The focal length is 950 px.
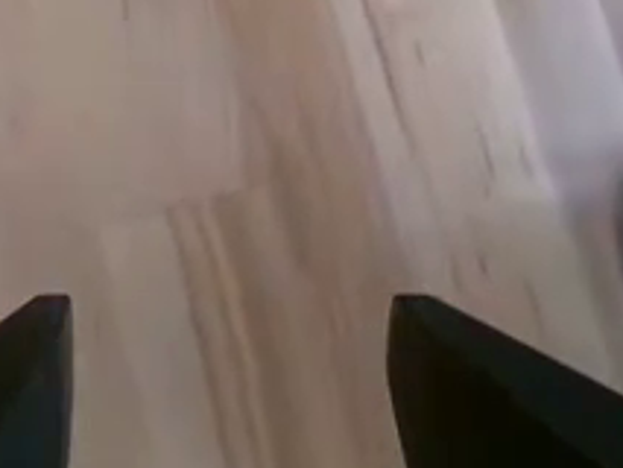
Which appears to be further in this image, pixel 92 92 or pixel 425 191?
pixel 425 191

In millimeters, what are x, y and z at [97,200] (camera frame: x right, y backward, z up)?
(-44, -188, 7)

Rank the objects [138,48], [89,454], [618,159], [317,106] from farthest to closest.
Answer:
[618,159] > [317,106] > [138,48] > [89,454]

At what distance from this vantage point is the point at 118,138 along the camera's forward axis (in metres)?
0.193

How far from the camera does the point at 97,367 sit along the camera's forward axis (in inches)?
7.19

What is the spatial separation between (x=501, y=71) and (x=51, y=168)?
13.3 cm

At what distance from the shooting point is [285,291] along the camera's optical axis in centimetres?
21.1

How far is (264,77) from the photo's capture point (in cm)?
21.8

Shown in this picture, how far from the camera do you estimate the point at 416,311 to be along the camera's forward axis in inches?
4.08

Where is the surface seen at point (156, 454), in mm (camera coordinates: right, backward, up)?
(-31, -187, -43)

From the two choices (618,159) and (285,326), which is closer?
(285,326)

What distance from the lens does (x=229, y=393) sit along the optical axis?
0.199 metres

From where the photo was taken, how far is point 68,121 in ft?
0.616

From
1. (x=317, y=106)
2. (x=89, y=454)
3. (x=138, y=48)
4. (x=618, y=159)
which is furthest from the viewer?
(x=618, y=159)

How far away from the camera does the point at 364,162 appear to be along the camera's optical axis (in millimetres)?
230

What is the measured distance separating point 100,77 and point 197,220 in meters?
0.037

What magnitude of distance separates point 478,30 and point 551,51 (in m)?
0.027

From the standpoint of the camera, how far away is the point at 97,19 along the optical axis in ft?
0.641

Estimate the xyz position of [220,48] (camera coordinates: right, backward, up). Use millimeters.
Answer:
(-21, -212, 42)

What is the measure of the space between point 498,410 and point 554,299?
18.1cm

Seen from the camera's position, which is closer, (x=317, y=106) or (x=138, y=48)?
(x=138, y=48)

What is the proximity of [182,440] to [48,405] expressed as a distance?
0.351 feet

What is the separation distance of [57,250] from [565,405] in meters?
0.123
